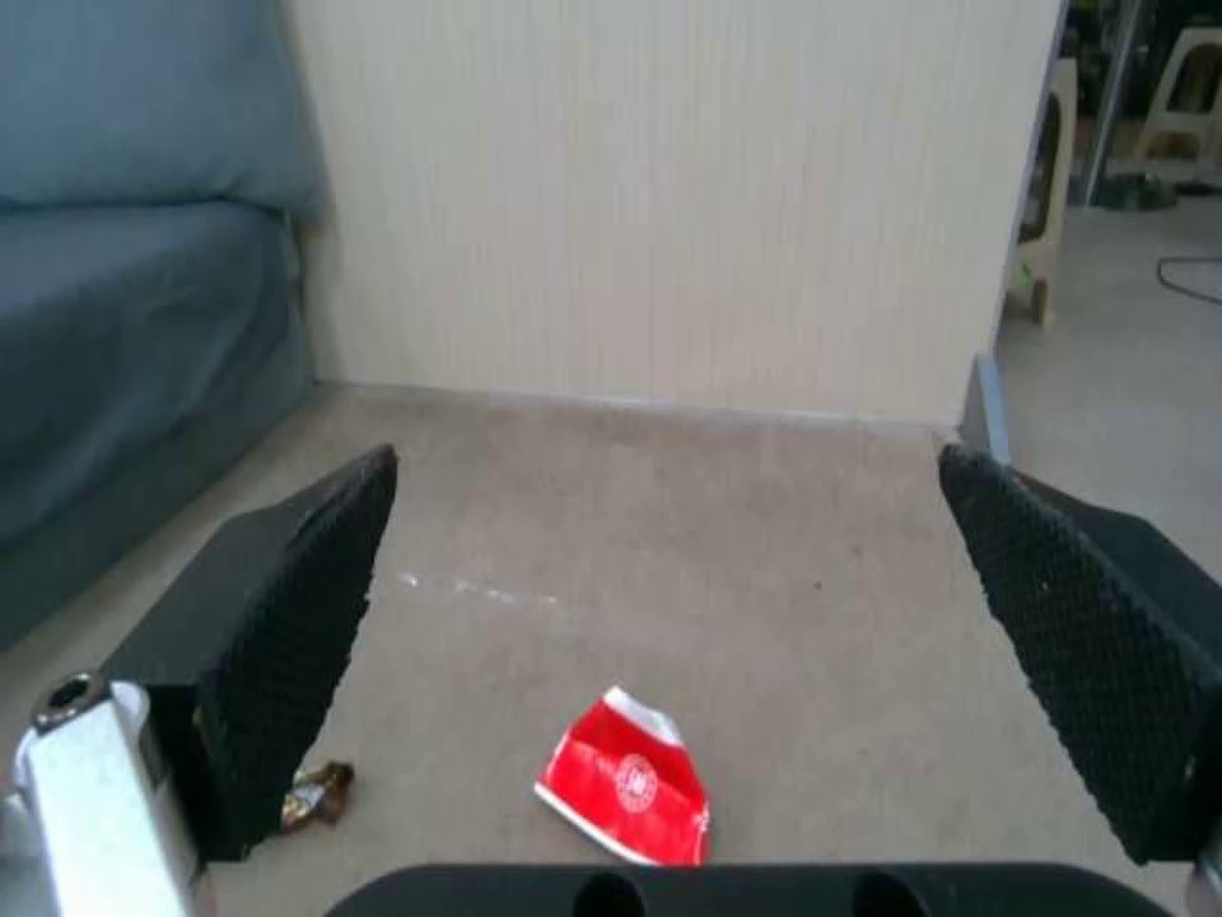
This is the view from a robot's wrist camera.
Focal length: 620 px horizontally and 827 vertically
(1) What's the end-to-end length of the red-and-white packet?
Solution: 14.5 cm.
(2) Give me the depth of the red-and-white packet.
Solution: 56.3 cm.
